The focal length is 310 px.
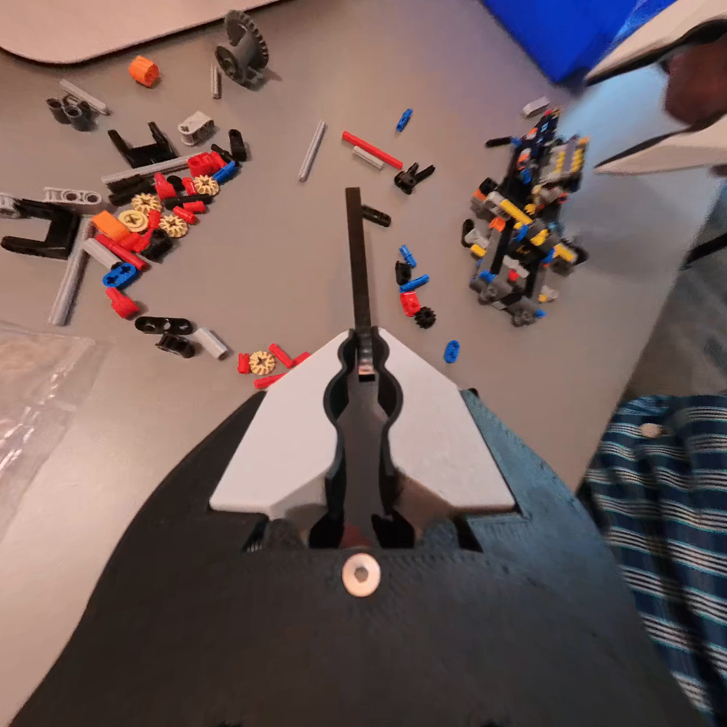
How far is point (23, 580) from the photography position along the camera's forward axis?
0.11 meters

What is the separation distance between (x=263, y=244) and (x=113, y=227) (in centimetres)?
7.0

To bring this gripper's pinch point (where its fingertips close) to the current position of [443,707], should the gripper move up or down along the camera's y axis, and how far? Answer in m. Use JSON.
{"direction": "down", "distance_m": 0.058}

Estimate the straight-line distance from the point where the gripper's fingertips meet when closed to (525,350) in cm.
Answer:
13.7

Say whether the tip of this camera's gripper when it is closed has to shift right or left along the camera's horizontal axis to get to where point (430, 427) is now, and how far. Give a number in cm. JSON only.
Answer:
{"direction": "right", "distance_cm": 1.8}

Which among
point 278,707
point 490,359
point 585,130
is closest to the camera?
point 278,707

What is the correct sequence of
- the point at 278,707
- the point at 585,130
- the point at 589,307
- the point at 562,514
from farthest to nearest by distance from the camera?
the point at 585,130, the point at 589,307, the point at 562,514, the point at 278,707

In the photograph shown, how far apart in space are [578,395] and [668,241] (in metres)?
0.25

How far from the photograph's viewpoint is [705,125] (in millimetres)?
140

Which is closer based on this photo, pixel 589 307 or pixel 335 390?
pixel 335 390

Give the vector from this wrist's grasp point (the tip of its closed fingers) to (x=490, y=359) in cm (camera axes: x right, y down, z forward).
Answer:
(8.7, 1.2, 5.8)

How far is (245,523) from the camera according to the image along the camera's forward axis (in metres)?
0.06

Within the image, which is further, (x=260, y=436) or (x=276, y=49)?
(x=276, y=49)

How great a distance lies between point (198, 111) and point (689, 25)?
0.780ft

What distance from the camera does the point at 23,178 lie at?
14.7 centimetres

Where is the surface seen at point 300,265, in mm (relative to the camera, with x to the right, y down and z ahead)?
(-37, -58, 182)

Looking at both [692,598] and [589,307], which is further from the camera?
[589,307]

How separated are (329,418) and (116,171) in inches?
7.32

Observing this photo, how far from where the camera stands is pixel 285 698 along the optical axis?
38 mm

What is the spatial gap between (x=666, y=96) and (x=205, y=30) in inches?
12.22

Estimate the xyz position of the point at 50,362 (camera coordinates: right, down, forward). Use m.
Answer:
(-0.135, 0.000, 0.131)

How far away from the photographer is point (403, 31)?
10.81 inches

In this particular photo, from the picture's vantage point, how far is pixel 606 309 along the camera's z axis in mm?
263

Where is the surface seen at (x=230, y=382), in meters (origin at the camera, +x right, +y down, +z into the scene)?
(-0.067, 0.009, 0.153)

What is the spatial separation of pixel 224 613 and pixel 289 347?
0.13 metres

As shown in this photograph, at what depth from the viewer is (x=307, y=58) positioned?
229 mm

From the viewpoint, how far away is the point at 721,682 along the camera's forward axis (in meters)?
0.14
